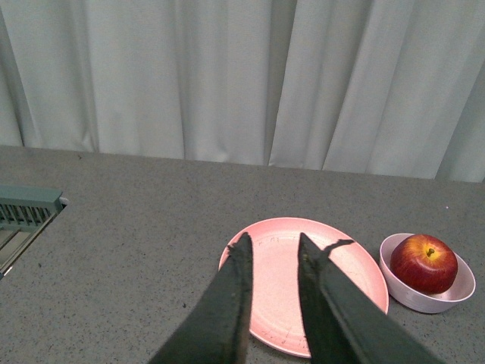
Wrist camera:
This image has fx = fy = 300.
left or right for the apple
Right!
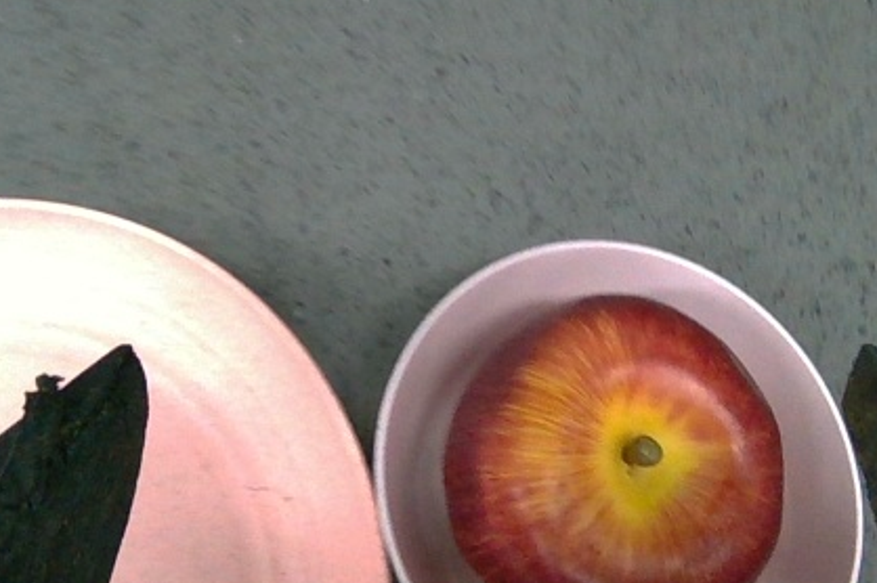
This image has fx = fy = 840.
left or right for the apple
Right!
